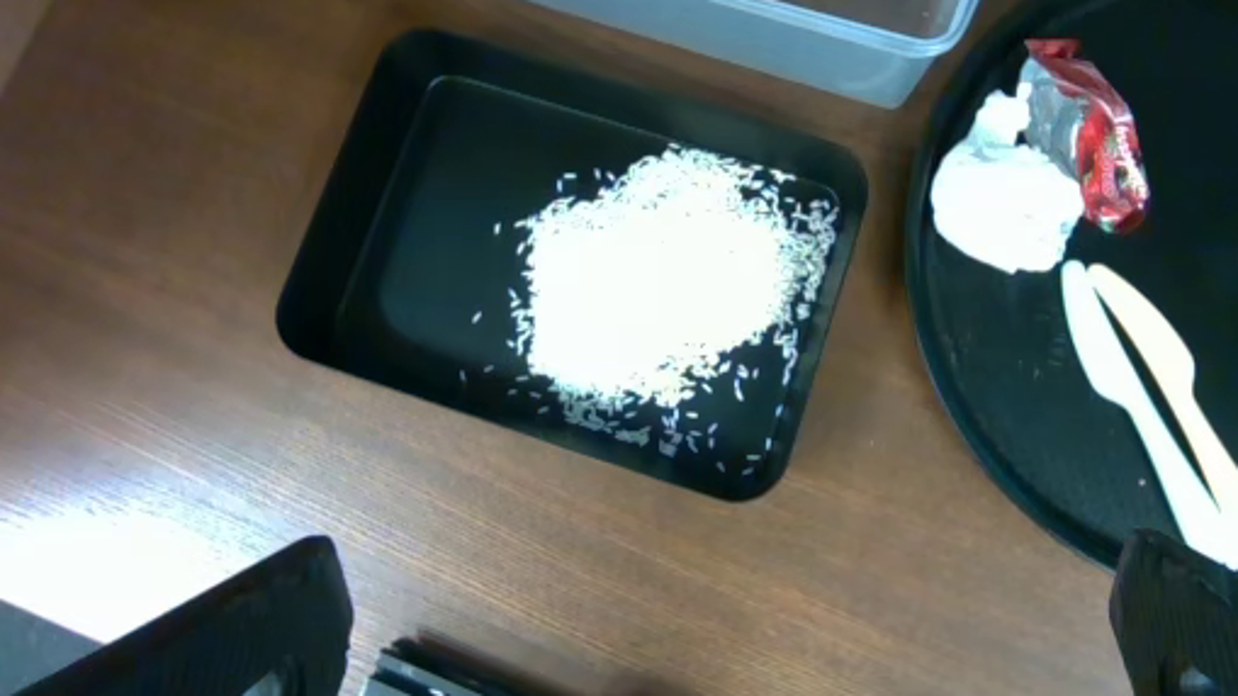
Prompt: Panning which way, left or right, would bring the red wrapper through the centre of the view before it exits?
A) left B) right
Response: B

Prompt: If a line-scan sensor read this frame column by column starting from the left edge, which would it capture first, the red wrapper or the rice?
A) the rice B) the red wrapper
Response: A

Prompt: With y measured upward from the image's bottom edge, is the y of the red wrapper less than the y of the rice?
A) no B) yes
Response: A

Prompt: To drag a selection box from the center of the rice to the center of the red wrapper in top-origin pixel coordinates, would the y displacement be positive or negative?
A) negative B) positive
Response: A

